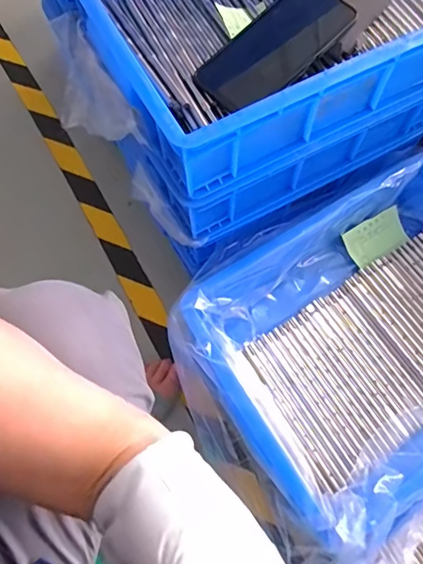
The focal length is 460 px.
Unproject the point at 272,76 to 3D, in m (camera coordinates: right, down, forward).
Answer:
(0.064, -0.212, 0.451)

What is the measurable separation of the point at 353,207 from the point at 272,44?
0.243m

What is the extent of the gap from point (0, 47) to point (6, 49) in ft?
0.046

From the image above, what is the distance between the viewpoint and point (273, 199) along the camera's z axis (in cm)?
59.0

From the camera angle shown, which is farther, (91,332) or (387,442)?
(387,442)

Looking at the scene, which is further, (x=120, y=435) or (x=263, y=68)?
(x=263, y=68)

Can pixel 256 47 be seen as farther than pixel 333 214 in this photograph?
No

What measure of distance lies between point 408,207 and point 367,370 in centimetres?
25.1

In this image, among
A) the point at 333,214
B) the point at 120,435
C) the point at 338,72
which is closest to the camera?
the point at 120,435

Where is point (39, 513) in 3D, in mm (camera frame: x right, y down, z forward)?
(-119, 160, 344)

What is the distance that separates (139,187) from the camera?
1.890 feet

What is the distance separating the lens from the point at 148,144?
0.493 m

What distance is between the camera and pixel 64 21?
0.564m

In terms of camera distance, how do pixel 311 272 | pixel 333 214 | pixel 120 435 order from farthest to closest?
pixel 311 272 → pixel 333 214 → pixel 120 435

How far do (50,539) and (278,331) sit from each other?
37.7 centimetres

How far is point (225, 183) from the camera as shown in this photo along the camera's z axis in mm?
480

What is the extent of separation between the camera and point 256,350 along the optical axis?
631mm

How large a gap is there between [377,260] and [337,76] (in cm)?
33.3

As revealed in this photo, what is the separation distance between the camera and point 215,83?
440mm

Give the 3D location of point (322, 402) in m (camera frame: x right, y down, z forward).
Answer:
(0.145, 0.155, 0.609)

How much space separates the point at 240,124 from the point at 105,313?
0.640ft

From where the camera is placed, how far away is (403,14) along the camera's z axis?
0.480m

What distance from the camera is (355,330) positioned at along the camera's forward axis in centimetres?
64.1
